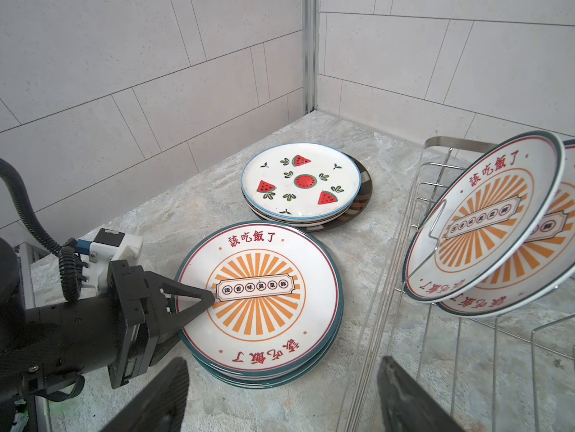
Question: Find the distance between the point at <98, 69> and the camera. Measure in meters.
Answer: Around 0.403 m.

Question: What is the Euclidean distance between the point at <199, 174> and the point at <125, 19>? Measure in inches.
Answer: It comes to 10.2 in.

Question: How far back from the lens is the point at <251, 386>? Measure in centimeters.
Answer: I'd estimate 23.3 cm.

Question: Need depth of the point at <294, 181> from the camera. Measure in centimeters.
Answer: It's about 43.9 cm away.

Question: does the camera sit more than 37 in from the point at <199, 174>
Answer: No.

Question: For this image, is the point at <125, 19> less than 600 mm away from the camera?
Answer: Yes.

